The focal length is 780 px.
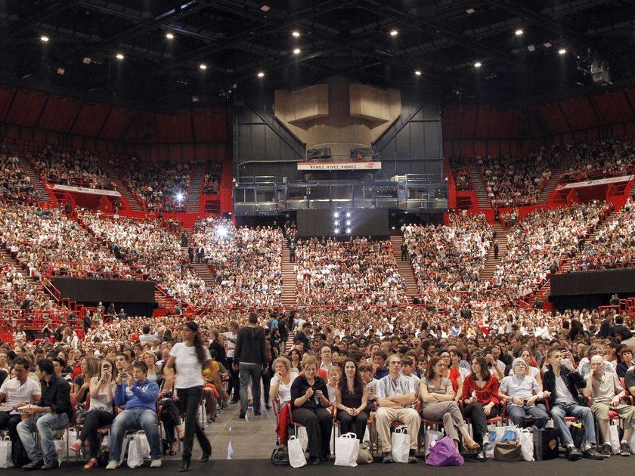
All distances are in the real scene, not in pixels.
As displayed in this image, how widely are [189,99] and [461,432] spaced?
39024mm

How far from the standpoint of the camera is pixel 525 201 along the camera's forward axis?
42360 millimetres

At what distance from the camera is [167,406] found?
1009 cm

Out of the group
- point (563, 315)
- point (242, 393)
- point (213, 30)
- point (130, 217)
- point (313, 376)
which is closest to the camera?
point (313, 376)

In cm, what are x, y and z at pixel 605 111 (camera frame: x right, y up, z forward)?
(1585, 698, 4286)

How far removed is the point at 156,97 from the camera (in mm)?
45718

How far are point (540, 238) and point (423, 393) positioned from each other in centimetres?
2823

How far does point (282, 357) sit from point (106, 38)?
27662 millimetres

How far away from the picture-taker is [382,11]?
3077 cm

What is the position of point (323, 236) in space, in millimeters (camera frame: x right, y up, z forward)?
(288, 95, 39534)

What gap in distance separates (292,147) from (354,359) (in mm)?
31966

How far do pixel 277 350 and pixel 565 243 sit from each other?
21.8 m

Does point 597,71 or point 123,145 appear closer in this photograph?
point 597,71

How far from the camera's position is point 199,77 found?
1700 inches

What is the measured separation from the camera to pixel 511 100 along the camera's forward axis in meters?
45.9

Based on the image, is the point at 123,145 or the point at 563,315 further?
the point at 123,145

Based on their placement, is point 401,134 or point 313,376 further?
point 401,134

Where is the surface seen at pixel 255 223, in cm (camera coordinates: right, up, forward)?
(-335, 79, 4167)

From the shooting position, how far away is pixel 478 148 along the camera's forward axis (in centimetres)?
4701

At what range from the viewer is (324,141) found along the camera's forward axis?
41.8 meters

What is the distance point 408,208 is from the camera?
40627 mm

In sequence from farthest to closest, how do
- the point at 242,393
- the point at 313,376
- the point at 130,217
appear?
the point at 130,217 → the point at 242,393 → the point at 313,376

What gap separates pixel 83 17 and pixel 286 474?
1163 inches
